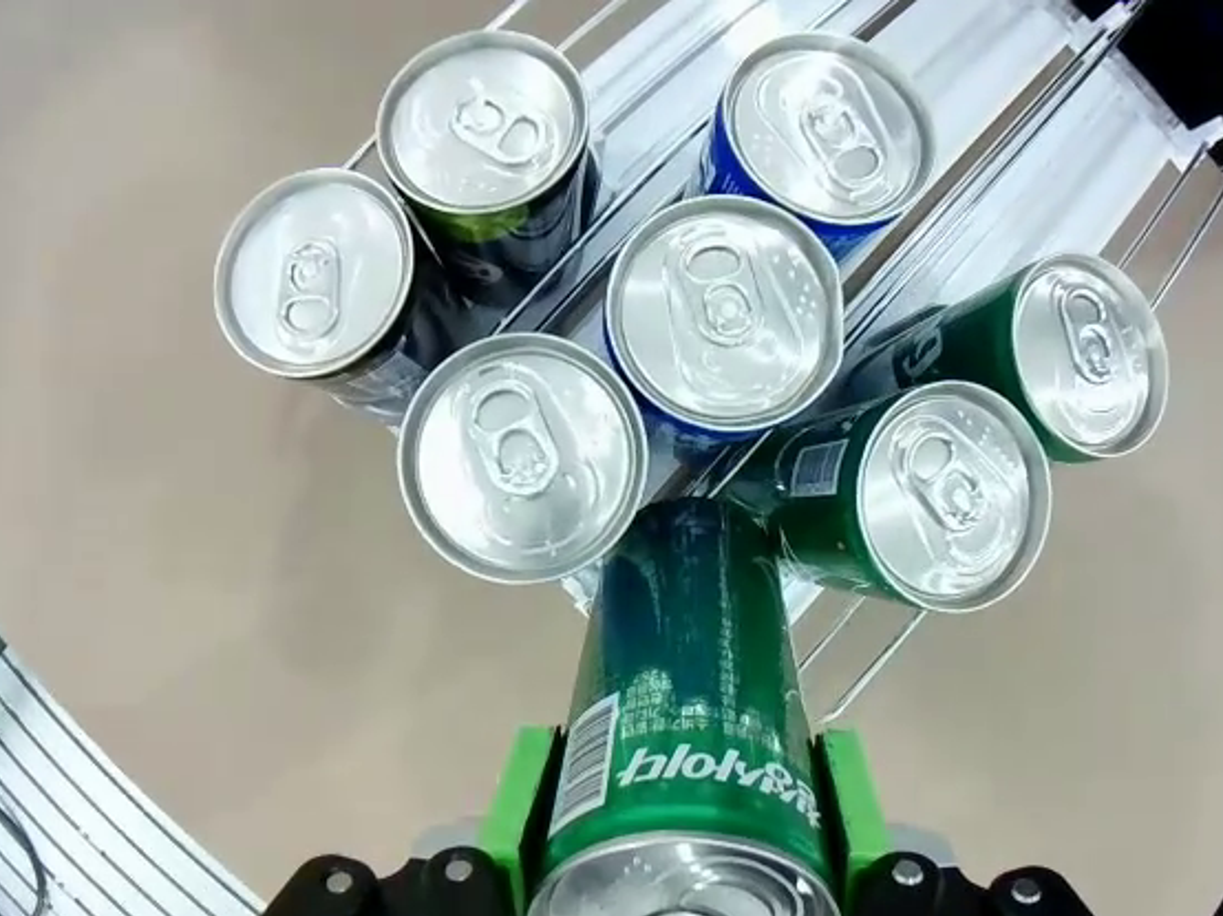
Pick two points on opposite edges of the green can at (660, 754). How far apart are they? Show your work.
Actual span ≈ 4.3 cm
Opposite edges: (567, 735), (816, 787)
Span in pixels = √((816 − 567)² + (787 − 735)²) = 254 px
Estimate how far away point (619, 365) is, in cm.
16.3
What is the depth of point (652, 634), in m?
0.153
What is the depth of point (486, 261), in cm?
21.2
